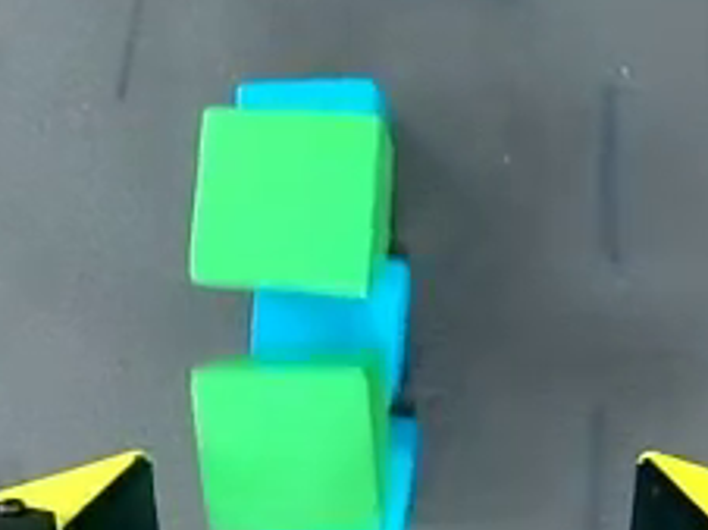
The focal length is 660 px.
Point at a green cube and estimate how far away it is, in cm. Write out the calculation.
Position in the image: (289, 183)
Endpoints: (288, 290), (296, 112)
Size in pixels = √((296 − 288)² + (290 − 112)²) = 178 px
Physical size ≈ 2.9 cm
Distance from the camera = focal length × physical size / size in pixels = 660 × 2.9 / 178 = 10.8 cm
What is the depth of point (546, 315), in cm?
15.8
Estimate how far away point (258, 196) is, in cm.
10.5
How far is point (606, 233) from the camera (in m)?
0.158
